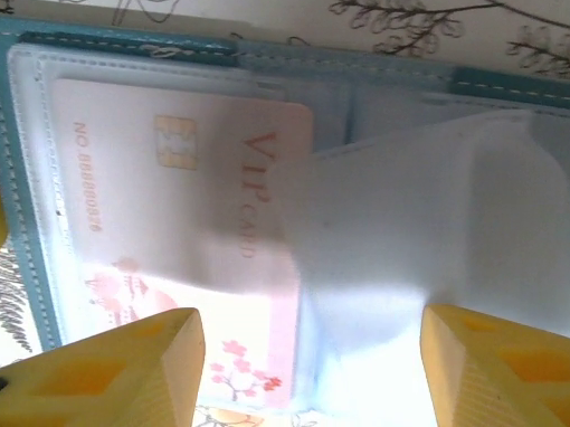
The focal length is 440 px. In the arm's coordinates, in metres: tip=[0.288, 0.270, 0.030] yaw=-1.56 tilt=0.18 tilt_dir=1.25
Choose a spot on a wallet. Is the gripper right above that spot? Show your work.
Wallet: at (306, 193)
Where the gripper would land: (319, 300)
Error right in the picture ≈ -0.003 m
Error up in the picture ≈ 0.027 m
Picture right, in the arm's axes = (cos(yaw), sin(yaw)) = (cos(-1.56), sin(-1.56)) = (0.011, -1.000)
Picture up, in the arm's axes = (-sin(yaw), cos(yaw)) = (1.000, 0.011)
Move = error right × picture right + error up × picture up = -0.003 × (0.011, -1.000) + 0.027 × (1.000, 0.011) = (0.027, 0.003) m
Goal = tip + move = (0.288, 0.270) + (0.027, 0.003) = (0.315, 0.273) m
Distance to move = √(0.027² + 0.003²) = 0.027 m
Lined up (within 0.02 m)? 0.027 ≥ 0.02, so no
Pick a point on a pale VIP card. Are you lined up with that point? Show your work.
Pale VIP card: at (162, 168)
Where the gripper would land: (319, 300)
Error right in the picture ≈ -0.035 m
Error up in the picture ≈ 0.030 m
Picture right, in the arm's axes = (cos(yaw), sin(yaw)) = (cos(-1.56), sin(-1.56)) = (0.011, -1.000)
Picture up, in the arm's axes = (-sin(yaw), cos(yaw)) = (1.000, 0.011)
Move = error right × picture right + error up × picture up = -0.035 × (0.011, -1.000) + 0.030 × (1.000, 0.011) = (0.030, 0.035) m
Goal = tip + move = (0.288, 0.270) + (0.030, 0.035) = (0.318, 0.305) m
Distance to move = √(0.030² + 0.035²) = 0.046 m
Lined up (within 0.02 m)? 0.046 ≥ 0.02, so no
